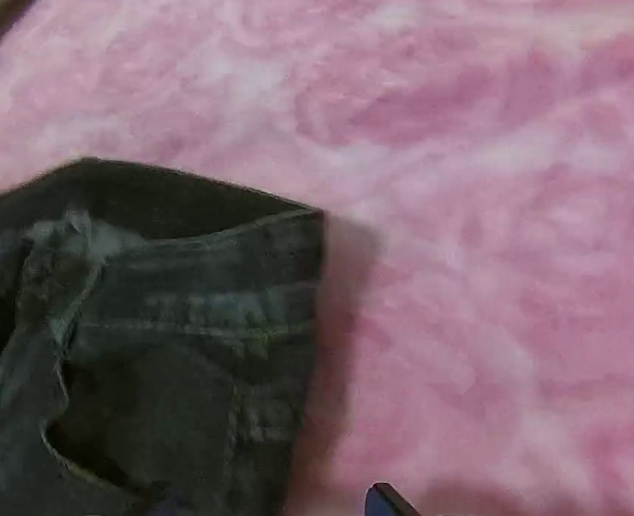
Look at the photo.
Quick one: depth of pixel (225,434) (mm)? Roughly is fine.
Maybe 173 mm.
Depth ordering question: pixel (338,259) in front of pixel (71,58) relative to the camera? Answer yes or no.
Yes.
How far off is pixel (376,4) from whoever took this picture (mm)? Roughly is fine.
268 mm, roughly.
Estimate how far from the lens pixel (162,10) is. I need it in mm. Roughly is fine.
Pixel (162,10) sits about 372 mm away.
Depth reading at pixel (573,104) (mm)? Roughly is fine.
Its depth is about 196 mm.
